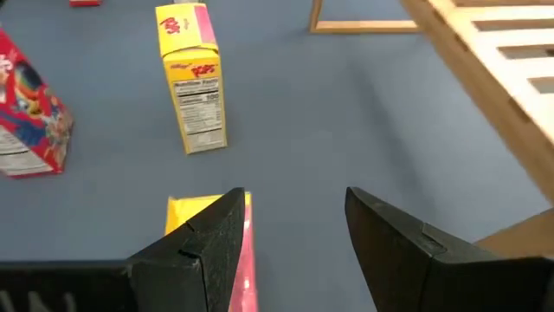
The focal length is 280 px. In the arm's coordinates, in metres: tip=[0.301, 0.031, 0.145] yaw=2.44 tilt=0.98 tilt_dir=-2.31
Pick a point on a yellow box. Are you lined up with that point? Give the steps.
Yellow box: pixel (183, 211)
Going straight down, the gripper lands at: (277, 286)
Error right in the image ~ -0.054 m
Error up in the image ~ 0.011 m
Image right, in the arm's axes = (cos(yaw), sin(yaw)) = (cos(2.44), sin(2.44)) = (-0.764, 0.645)
Image up, in the arm's axes = (-sin(yaw), cos(yaw)) = (-0.645, -0.764)
Move = error right * image right + error up * image up = -0.054 * (-0.764, 0.645) + 0.011 * (-0.645, -0.764) = (0.034, -0.043) m
New position = tip + move = (0.301, 0.031) + (0.034, -0.043) = (0.335, -0.012) m
Distance to move = sqrt(0.034**2 + (-0.043)**2) = 0.055 m
Lined up (within 0.02 m)? 0.055 >= 0.02, so no
